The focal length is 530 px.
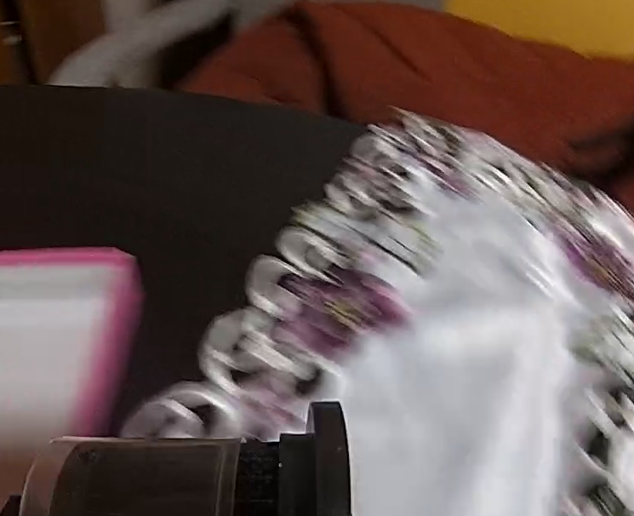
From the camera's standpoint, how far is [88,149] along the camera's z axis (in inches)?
14.39

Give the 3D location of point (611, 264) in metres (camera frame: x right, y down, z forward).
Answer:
(0.205, -0.007, 0.320)

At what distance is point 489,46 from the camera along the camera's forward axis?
2.187ft

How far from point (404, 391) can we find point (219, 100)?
0.313 metres

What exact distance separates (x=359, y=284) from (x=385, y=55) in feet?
1.512

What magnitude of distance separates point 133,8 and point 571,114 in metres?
1.137

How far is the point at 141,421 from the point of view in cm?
19.6

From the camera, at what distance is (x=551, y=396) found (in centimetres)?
23.1

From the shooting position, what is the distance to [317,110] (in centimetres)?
64.6

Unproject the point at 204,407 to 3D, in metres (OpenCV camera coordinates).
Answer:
(-0.045, 0.061, 0.203)

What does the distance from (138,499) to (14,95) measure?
52.1 cm

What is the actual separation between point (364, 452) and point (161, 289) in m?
0.130

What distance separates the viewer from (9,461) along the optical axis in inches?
6.69

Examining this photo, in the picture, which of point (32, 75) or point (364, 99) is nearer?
point (364, 99)

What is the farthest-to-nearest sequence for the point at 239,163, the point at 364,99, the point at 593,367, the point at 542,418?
the point at 364,99 > the point at 239,163 > the point at 593,367 > the point at 542,418

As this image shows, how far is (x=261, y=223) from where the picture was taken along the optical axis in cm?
30.0

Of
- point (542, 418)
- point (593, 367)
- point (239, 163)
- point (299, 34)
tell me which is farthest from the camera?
point (299, 34)

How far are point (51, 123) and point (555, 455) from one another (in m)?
0.438

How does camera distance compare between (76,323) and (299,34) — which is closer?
(76,323)

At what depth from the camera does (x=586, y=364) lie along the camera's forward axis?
0.814ft

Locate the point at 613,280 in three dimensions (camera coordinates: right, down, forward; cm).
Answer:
(19.7, 0.4, 30.5)

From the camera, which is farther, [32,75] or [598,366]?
[32,75]

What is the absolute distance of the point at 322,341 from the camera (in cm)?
23.5
